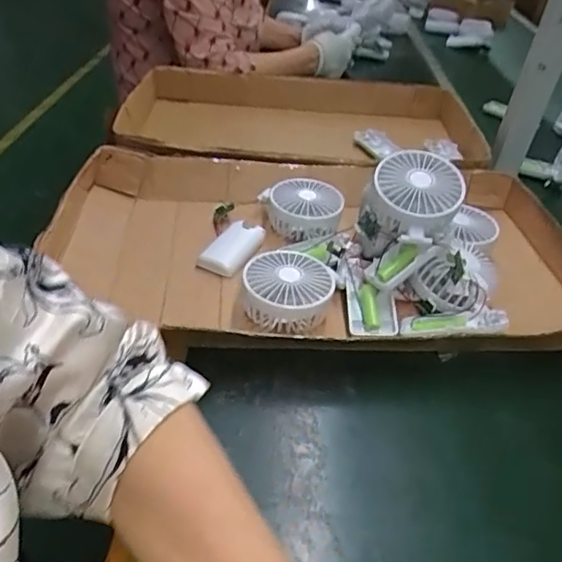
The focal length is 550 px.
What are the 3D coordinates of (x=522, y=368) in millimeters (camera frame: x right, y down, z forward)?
(230, 83, 526)

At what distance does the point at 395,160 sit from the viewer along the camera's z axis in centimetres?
54.7

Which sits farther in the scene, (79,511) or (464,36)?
(464,36)

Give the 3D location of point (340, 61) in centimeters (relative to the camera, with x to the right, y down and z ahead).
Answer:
(13.2, -48.8, 123.1)

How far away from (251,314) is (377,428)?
15.5 cm

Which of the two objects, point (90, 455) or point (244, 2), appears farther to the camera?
point (244, 2)

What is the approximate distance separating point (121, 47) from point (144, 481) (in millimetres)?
1037

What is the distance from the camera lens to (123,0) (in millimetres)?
1066

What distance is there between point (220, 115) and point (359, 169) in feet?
1.251

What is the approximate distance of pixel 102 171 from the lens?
69.1cm

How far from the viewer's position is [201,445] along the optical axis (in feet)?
0.985

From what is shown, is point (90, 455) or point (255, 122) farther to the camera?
point (255, 122)

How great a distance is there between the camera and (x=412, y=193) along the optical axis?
21.19 inches

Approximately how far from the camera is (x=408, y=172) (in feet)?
1.785

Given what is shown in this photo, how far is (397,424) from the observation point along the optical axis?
46.2 centimetres

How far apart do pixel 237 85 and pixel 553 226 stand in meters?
0.598

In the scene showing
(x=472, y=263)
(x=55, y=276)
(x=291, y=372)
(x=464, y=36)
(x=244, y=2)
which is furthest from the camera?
(x=464, y=36)

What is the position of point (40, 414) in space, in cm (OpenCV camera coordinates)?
(-13.3, 7.4, 30.5)

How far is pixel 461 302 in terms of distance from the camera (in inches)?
21.59

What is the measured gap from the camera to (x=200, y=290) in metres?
0.670

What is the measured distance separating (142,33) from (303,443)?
36.01 inches

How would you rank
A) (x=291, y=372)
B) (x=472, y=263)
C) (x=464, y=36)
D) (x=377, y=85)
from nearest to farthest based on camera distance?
(x=291, y=372)
(x=472, y=263)
(x=377, y=85)
(x=464, y=36)

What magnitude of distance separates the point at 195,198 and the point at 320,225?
16.2 centimetres
